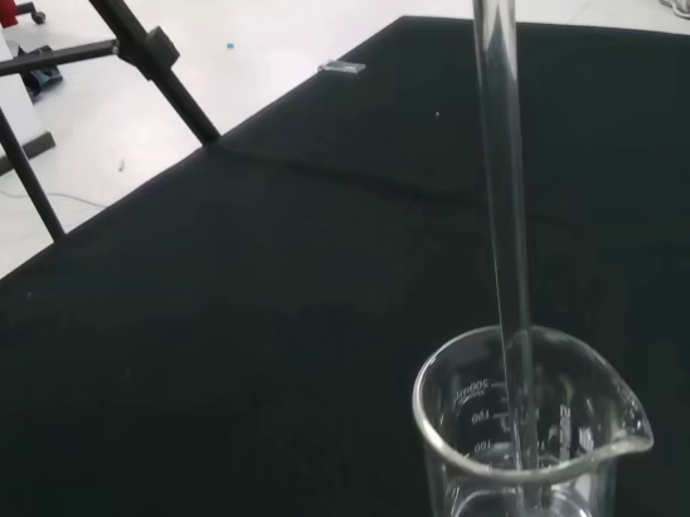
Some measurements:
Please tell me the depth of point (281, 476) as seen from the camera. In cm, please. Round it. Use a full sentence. Seen from the camera, point (281, 476) lies at a depth of 36 cm.
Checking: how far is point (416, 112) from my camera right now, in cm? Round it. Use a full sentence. From the lens, point (416, 112) is about 66 cm away.
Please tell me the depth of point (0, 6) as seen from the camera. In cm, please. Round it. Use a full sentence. The distance between the lens and point (0, 6) is 330 cm.
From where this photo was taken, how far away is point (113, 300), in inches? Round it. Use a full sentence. Point (113, 300) lies at roughly 19 in from the camera.
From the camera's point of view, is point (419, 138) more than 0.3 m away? Yes
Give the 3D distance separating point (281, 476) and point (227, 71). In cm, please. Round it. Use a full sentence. The Euclidean distance from point (281, 476) to point (227, 71) measures 260 cm.
